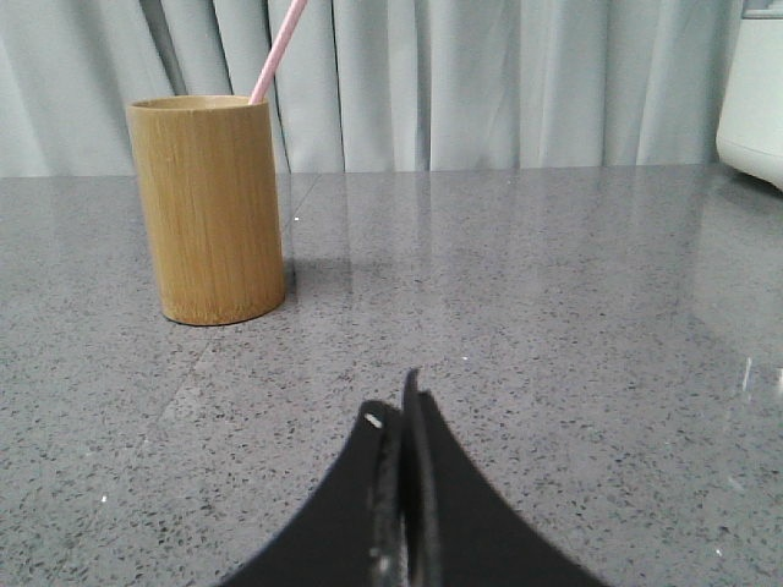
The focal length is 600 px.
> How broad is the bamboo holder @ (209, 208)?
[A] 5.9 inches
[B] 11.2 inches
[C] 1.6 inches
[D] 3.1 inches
D
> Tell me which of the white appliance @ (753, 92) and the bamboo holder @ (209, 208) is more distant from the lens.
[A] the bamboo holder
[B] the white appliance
B
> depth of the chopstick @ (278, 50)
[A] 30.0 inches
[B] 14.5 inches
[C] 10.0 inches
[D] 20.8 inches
B
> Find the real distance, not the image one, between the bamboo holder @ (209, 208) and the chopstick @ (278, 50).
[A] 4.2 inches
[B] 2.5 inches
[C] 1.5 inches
A
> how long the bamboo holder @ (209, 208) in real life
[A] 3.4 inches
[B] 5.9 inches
B
